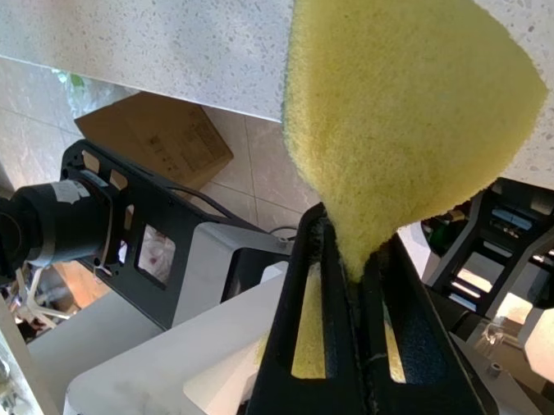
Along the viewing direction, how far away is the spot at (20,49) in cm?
~57.1 centimeters
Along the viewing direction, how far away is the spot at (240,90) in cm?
~38.7 centimeters
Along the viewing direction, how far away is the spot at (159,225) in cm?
~55.8 centimeters
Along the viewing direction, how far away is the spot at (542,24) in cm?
~24.2 centimeters
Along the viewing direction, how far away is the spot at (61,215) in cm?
~54.2 centimeters
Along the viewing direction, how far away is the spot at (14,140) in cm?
~272.4 centimeters
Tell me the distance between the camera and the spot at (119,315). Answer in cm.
~201.1 centimeters
